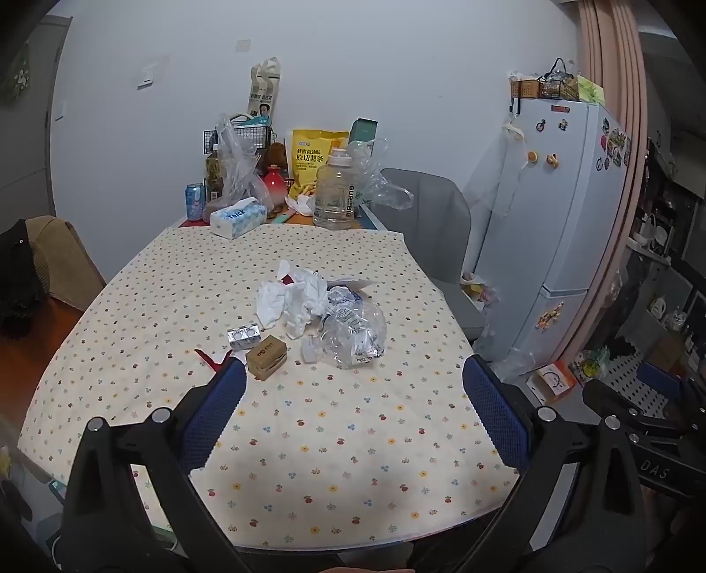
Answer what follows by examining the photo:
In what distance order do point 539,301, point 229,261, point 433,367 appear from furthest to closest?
point 539,301, point 229,261, point 433,367

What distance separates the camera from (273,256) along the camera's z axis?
579 millimetres

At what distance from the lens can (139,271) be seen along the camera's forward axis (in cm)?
45.4

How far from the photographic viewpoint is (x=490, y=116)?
3.477 ft

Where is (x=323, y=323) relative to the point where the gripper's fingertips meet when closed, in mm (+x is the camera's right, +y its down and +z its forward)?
(-38, 19, 222)

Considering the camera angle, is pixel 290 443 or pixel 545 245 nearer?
pixel 290 443

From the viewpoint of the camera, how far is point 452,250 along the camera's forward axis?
1176mm

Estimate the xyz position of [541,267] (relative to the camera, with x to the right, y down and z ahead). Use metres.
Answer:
(0.850, -0.070, 1.010)

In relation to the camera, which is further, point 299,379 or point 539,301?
point 539,301

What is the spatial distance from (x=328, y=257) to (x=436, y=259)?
2.508 feet

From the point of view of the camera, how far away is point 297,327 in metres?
0.363

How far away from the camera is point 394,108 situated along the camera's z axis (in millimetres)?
1016

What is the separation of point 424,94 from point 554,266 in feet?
3.141

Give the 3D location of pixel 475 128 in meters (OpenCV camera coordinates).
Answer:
(0.610, -0.770, 1.090)

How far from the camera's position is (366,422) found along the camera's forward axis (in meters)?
0.269

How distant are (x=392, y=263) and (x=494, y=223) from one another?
99.7cm

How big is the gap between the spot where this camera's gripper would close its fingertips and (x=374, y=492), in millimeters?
176

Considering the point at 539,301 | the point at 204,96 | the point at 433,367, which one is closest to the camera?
the point at 433,367

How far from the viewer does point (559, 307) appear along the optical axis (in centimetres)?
103.6

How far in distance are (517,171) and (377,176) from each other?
0.780 meters

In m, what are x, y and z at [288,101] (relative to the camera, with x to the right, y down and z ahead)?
(-0.271, -0.765, 0.933)

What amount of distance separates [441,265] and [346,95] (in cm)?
88.3

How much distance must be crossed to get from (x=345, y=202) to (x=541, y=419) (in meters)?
0.728

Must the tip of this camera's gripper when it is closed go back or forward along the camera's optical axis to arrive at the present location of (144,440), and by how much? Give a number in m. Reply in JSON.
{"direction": "back", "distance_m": 0.082}

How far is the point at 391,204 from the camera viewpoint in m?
0.866

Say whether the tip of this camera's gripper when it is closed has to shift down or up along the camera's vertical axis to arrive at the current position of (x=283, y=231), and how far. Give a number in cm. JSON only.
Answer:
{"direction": "up", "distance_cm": 17.4}

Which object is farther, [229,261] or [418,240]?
[418,240]
